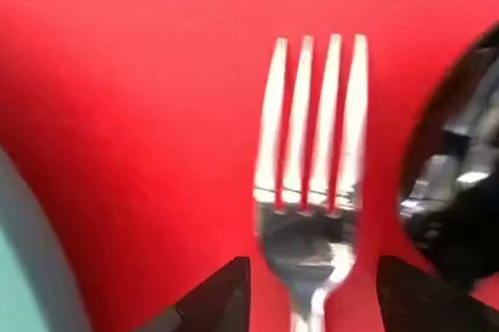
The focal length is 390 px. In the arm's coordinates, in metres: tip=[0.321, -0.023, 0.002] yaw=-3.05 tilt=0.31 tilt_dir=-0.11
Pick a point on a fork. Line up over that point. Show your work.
Fork: pixel (308, 241)
Going straight down, the gripper lands at: (311, 269)
Offset right in the picture ≈ -0.001 m
Offset up in the picture ≈ 0.008 m
Picture right, in the arm's axes = (cos(yaw), sin(yaw)) = (cos(-3.05), sin(-3.05)) = (-0.996, -0.091)
Picture up, in the arm's axes = (-sin(yaw), cos(yaw)) = (0.091, -0.996)
Move = offset right × picture right + offset up × picture up = -0.001 × (-0.996, -0.091) + 0.008 × (0.091, -0.996) = (0.002, -0.008) m
Target = tip + move = (0.321, -0.023) + (0.002, -0.008) = (0.323, -0.031) m
Length of the move = √(0.002² + (-0.008)²) = 0.008 m
Lined up before moving (within 0.02 m)? 0.008 < 0.02, so yes
